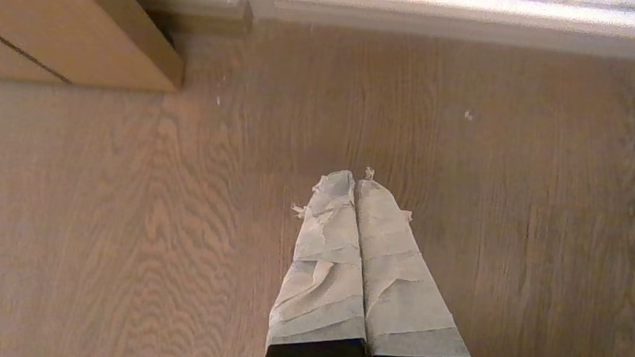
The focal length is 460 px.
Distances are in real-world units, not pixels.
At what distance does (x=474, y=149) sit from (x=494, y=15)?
17.5 centimetres

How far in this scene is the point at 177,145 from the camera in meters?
0.634

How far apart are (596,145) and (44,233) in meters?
0.770

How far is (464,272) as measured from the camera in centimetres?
59.6

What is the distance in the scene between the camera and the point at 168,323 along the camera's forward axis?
1.942 ft

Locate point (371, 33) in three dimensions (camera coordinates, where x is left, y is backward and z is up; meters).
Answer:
(-0.075, -0.651, 0.202)

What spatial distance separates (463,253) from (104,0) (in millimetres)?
500

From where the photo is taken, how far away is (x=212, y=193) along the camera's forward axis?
0.622 metres

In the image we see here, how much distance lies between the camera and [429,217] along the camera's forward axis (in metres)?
0.608

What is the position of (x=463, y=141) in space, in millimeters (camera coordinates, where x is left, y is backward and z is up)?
(-198, -625, 49)

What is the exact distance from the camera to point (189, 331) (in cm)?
59.0

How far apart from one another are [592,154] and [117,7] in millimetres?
609

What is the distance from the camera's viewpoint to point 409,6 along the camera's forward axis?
0.613 meters

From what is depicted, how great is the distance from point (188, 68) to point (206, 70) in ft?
0.088

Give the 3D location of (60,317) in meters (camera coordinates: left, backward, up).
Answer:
(0.350, -0.593, -0.189)

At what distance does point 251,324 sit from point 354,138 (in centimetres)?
28.7

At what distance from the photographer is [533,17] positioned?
606mm

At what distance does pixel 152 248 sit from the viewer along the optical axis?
609mm
